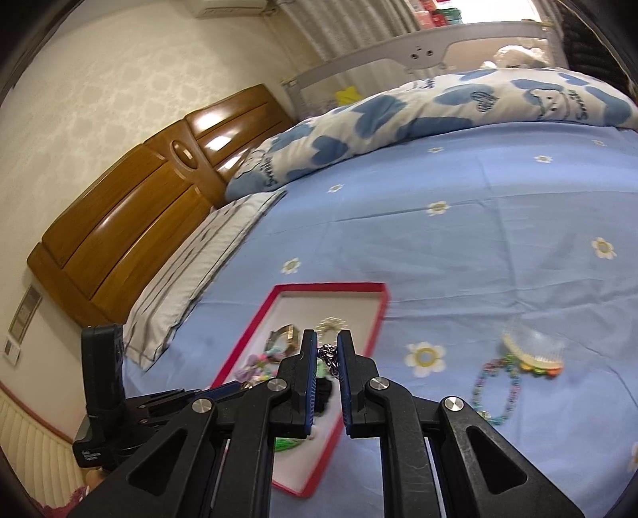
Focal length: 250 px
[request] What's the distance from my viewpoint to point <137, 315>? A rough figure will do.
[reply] The camera is 24 inches from point <137, 315>.
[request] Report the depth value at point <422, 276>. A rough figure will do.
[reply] About 13 inches.
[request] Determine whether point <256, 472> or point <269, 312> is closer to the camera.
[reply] Point <256, 472> is closer.
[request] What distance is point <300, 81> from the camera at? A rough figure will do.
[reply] Close to 52 inches.
